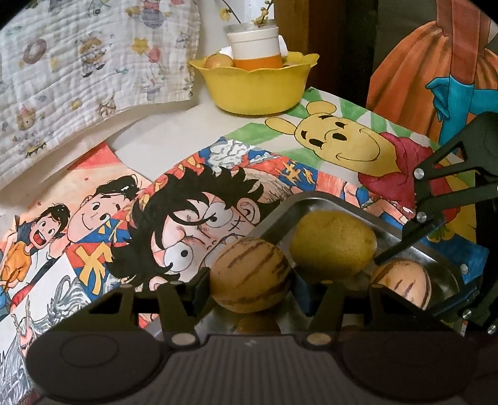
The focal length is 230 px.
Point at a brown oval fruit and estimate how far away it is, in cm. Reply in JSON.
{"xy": [249, 279], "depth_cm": 13.5}
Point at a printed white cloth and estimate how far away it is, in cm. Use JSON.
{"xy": [99, 69], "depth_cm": 22.2}
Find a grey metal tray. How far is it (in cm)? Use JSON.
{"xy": [277, 228], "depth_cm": 20.6}
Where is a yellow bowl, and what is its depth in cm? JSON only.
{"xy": [260, 92], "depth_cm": 31.3}
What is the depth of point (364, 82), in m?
0.521
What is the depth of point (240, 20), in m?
0.321
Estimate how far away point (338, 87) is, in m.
0.549
